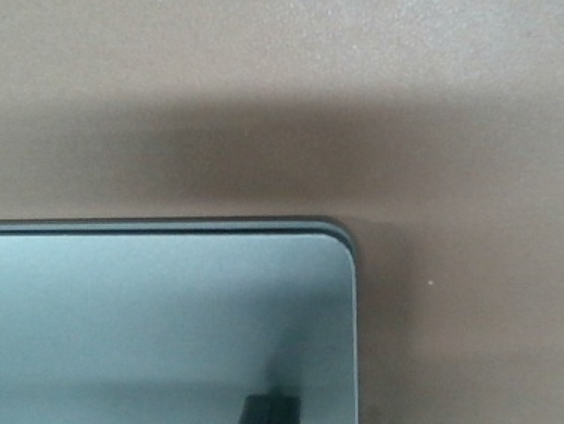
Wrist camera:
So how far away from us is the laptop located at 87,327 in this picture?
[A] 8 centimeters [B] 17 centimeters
B
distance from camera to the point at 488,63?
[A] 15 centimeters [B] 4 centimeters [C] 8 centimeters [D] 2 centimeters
A
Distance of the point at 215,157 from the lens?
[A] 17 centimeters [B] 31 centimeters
A
